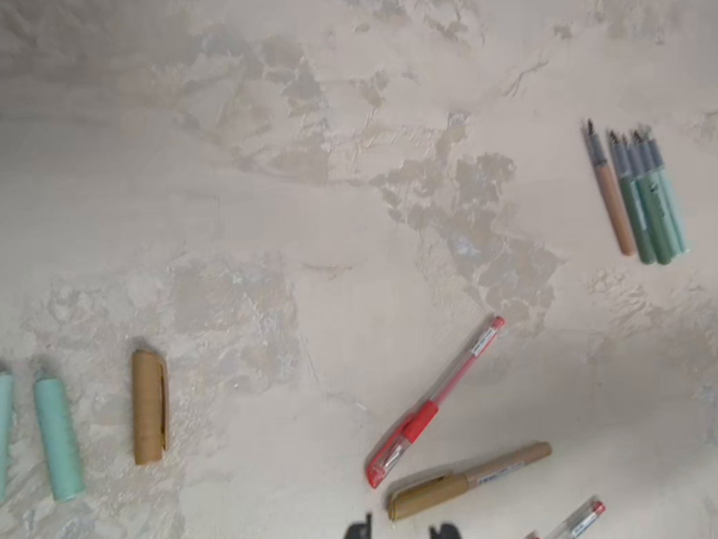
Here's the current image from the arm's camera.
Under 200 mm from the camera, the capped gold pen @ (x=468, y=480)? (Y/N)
N

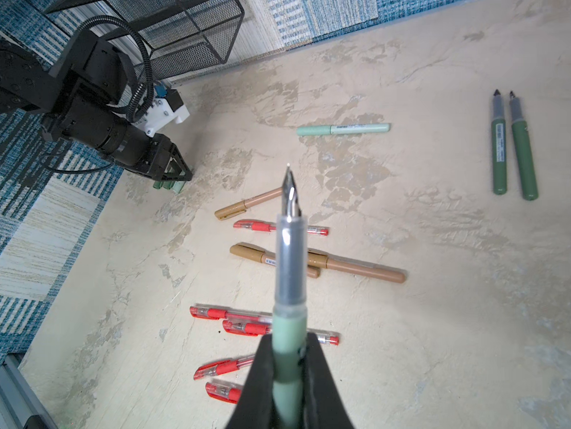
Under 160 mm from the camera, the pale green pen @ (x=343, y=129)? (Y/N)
N

